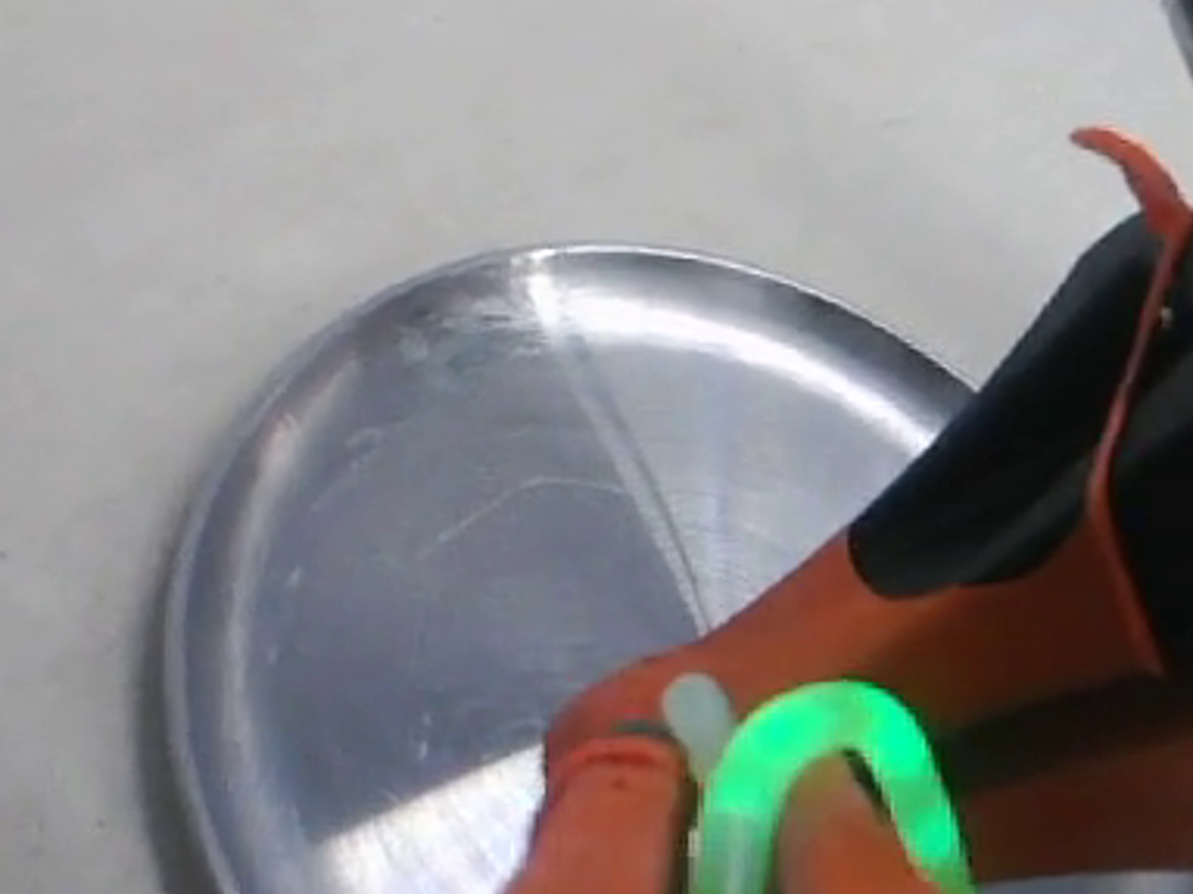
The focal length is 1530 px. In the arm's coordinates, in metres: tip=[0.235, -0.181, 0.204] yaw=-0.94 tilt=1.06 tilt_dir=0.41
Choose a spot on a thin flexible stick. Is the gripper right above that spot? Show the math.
Thin flexible stick: at (830, 739)
Where the gripper would land: below the image
Gap right in the image ~ -0.001 m
Gap up in the image ~ -0.003 m
Image right, in the arm's axes = (cos(yaw), sin(yaw)) = (cos(-0.94), sin(-0.94)) = (0.590, -0.808)
Image up, in the arm's axes = (-sin(yaw), cos(yaw)) = (0.808, 0.590)
Move = gap right * image right + gap up * image up = -0.001 * (0.590, -0.808) + (-0.003) * (0.808, 0.590) = (-0.003, -0.001) m
Target = tip + move = (0.235, -0.181) + (-0.003, -0.001) = (0.232, -0.182) m
Distance to move = sqrt((-0.003)**2 + (-0.001)**2) = 0.003 m
Lined up (within 0.02 m)? 0.003 < 0.02, so yes
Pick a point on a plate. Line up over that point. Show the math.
Plate: at (372, 624)
Where the gripper would land: below the image
Gap right in the image ~ 0.005 m
Gap up in the image ~ 0.139 m
Image right, in the arm's axes = (cos(yaw), sin(yaw)) = (cos(-0.94), sin(-0.94)) = (0.590, -0.808)
Image up, in the arm's axes = (-sin(yaw), cos(yaw)) = (0.808, 0.590)
Move = gap right * image right + gap up * image up = 0.005 * (0.590, -0.808) + 0.139 * (0.808, 0.590) = (0.115, 0.078) m
Target = tip + move = (0.235, -0.181) + (0.115, 0.078) = (0.350, -0.103) m
Distance to move = sqrt(0.115**2 + 0.078**2) = 0.139 m
Lined up to begin with (within 0.02 m)? 0.139 >= 0.02, so no
